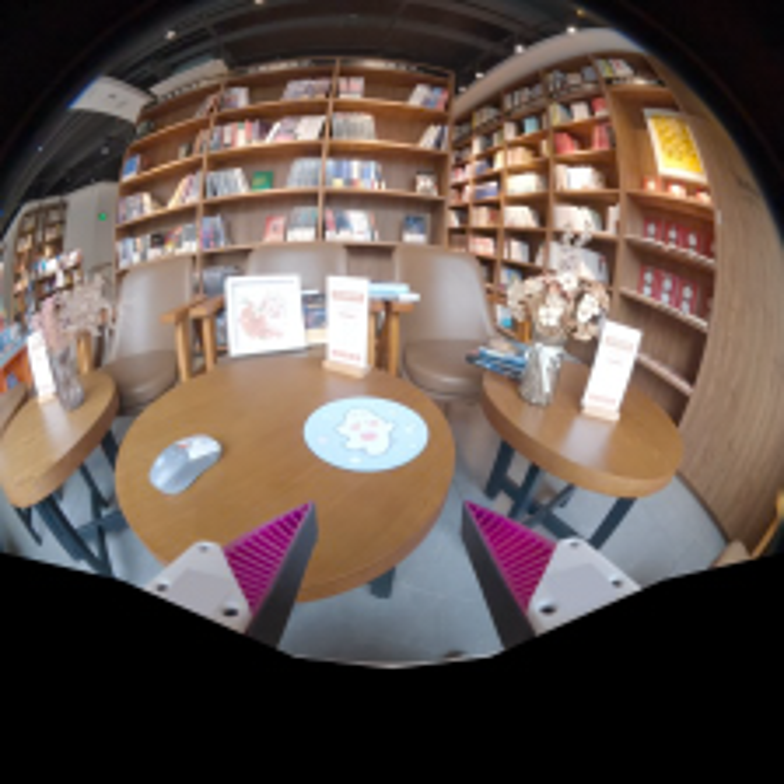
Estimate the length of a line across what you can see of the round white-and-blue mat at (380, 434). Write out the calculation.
Actual size ≈ 19.6 cm
Edges: (306, 434), (428, 434)
Size in pixels = 428 - 306 = 122 px
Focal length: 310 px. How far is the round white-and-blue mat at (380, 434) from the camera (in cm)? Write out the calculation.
Distance = focal length · actual size / size in pixels = 310 · 19.6 / 122 = 49.8 cm
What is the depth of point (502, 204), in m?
2.67
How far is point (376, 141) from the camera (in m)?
1.51
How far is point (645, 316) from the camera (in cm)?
148.9
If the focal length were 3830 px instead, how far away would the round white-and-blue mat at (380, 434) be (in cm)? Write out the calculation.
Distance = focal length · actual size / size in pixels = 3830 · 19.6 / 122 = 615.3 cm
